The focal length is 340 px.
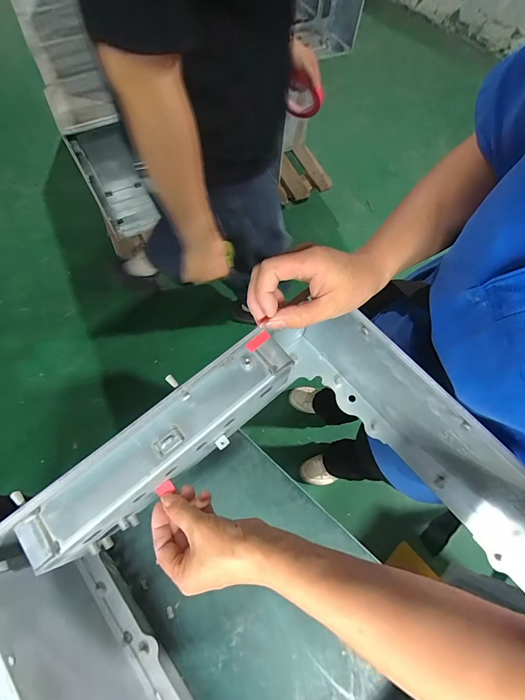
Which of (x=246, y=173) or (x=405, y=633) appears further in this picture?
(x=246, y=173)

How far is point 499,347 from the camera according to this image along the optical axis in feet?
0.714

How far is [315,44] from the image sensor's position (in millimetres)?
1071

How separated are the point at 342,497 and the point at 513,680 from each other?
3.135 ft

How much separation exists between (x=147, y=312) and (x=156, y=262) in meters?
0.324

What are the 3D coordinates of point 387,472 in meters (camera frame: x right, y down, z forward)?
(0.188, 0.183, 0.514)

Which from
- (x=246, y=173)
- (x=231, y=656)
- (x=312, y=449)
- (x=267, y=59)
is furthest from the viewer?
(x=312, y=449)

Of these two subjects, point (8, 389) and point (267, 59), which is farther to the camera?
point (8, 389)

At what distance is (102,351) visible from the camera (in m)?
1.231

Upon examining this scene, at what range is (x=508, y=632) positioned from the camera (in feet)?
0.708

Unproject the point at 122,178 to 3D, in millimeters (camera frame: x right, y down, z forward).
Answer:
(-566, -691, 1327)

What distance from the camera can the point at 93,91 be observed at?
99.0 centimetres

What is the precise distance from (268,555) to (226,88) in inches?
20.87

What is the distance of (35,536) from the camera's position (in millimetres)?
252

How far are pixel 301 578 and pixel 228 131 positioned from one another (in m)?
0.553

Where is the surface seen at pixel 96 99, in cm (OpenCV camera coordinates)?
(-48.9, -73.9, 96.7)

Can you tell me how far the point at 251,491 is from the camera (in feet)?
1.443

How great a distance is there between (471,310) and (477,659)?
0.700 feet

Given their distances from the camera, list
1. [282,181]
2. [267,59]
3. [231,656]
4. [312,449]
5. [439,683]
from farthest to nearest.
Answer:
[282,181] → [312,449] → [267,59] → [231,656] → [439,683]

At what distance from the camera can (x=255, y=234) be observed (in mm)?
686

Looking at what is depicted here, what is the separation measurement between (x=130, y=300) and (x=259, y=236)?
797 millimetres

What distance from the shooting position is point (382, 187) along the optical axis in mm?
1815
